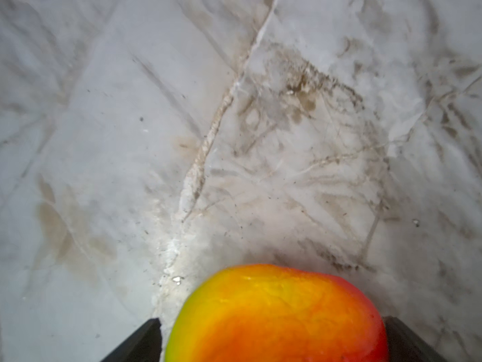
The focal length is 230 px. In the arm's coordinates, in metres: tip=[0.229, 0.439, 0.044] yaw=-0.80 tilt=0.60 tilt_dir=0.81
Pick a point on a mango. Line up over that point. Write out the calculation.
Mango: at (277, 336)
Where the gripper would land: (271, 329)
Gap right in the image: about 0.002 m
Gap up in the image: about 0.005 m (measured in the arm's xy plane; from this camera angle, the point appears below the landing spot)
Image right, in the arm's axes = (cos(yaw), sin(yaw)) = (cos(-0.80), sin(-0.80)) = (0.697, -0.717)
Image up, in the arm's axes = (-sin(yaw), cos(yaw)) = (0.717, 0.697)
Move = gap right * image right + gap up * image up = 0.002 * (0.697, -0.717) + 0.005 * (0.717, 0.697) = (0.005, 0.002) m
New position = tip + move = (0.229, 0.439) + (0.005, 0.002) = (0.234, 0.441) m
Length of the move = sqrt(0.005^2 + 0.002^2) = 0.005 m
Lined up to begin with (within 0.02 m)? 0.005 < 0.02, so yes
